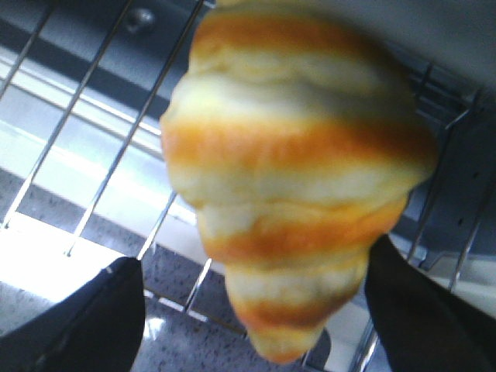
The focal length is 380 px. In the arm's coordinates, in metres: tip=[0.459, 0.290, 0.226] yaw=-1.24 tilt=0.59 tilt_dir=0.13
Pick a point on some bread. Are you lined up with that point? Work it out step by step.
Bread: pixel (298, 147)
Spot straight below the gripper: (255, 281)
Error right in the image ≈ 0.007 m
Error up in the image ≈ 0.032 m
Image right, in the arm's axes = (cos(yaw), sin(yaw)) = (cos(-1.24), sin(-1.24)) = (0.325, -0.946)
Image up, in the arm's axes = (-sin(yaw), cos(yaw)) = (0.946, 0.325)
Move = error right × image right + error up × image up = 0.007 × (0.325, -0.946) + 0.032 × (0.946, 0.325) = (0.033, 0.004) m
Target = tip + move = (0.459, 0.290) + (0.033, 0.004) = (0.492, 0.294) m
Distance to move = √(0.033² + 0.004²) = 0.033 m
Lined up (within 0.02 m)? 0.033 ≥ 0.02, so no
